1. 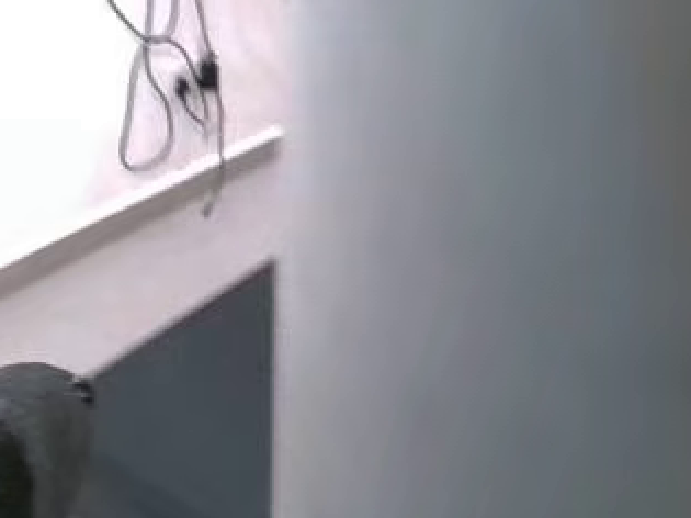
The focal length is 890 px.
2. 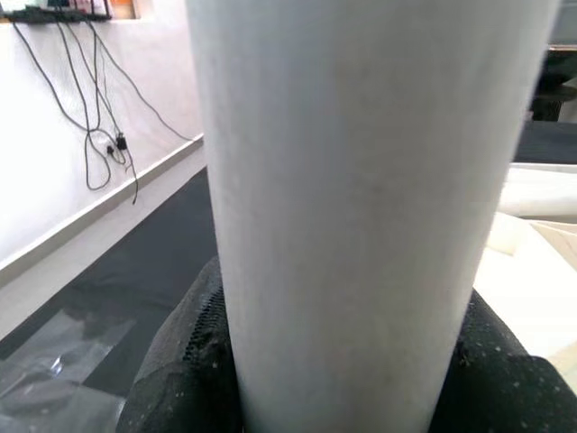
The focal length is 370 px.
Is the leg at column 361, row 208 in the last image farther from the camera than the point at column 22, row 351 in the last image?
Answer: no
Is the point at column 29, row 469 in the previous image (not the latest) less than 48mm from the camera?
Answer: no
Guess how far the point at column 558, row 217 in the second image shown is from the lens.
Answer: 291mm
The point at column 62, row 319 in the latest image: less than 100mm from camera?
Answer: no
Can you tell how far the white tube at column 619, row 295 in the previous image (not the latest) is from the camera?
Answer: 43mm
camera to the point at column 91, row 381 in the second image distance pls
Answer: 229mm
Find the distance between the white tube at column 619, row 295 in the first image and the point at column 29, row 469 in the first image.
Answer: 57mm
